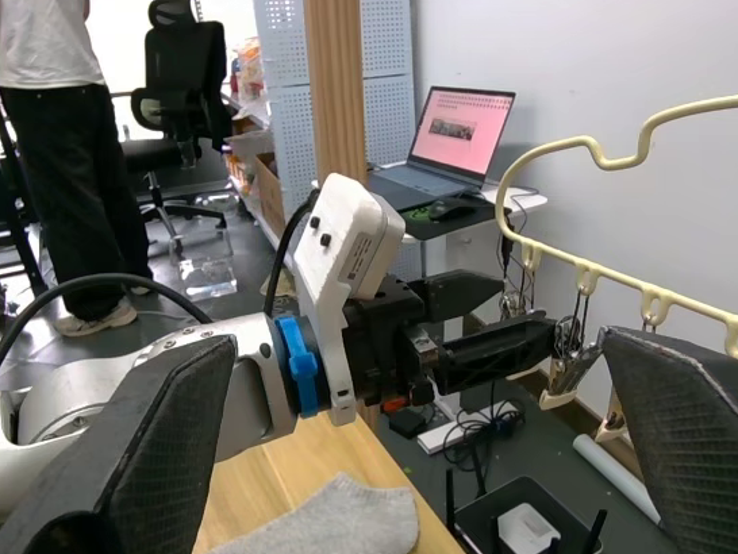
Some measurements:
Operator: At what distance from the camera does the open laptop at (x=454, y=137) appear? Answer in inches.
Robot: Looks like 57.3 in.
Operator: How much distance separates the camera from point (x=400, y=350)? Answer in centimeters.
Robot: Close to 24.7 cm.
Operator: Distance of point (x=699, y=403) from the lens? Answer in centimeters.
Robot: The camera is 7.5 cm from point (x=699, y=403).
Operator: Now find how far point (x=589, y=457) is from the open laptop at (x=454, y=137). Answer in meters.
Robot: Somewhere around 0.903 m.
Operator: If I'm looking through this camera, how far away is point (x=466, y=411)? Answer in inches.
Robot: Around 55.3 in.
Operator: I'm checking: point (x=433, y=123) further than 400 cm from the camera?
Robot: No.
